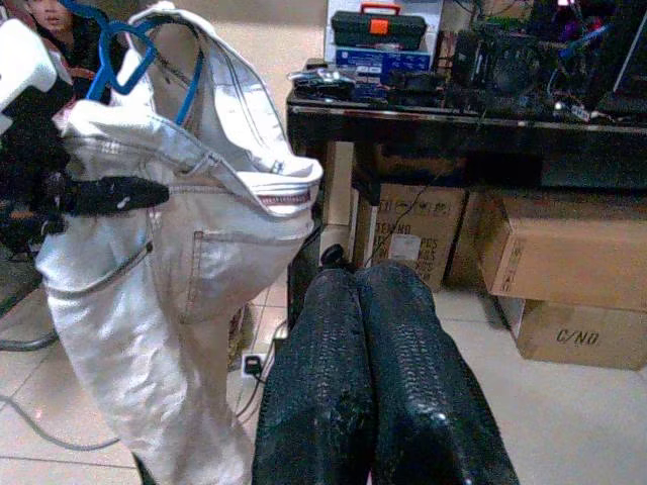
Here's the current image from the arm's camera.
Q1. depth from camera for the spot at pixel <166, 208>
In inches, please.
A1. The camera is 15.2 in from the spot at pixel <166, 208>.

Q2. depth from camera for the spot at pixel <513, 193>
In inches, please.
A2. The camera is 43.5 in from the spot at pixel <513, 193>.

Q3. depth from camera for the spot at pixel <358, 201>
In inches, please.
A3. The camera is 47.1 in from the spot at pixel <358, 201>.

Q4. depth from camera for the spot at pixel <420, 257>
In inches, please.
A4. The camera is 51.4 in from the spot at pixel <420, 257>.

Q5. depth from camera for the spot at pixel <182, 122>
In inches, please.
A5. The camera is 18.1 in from the spot at pixel <182, 122>.

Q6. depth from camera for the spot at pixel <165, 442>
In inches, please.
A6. The camera is 17.6 in from the spot at pixel <165, 442>.

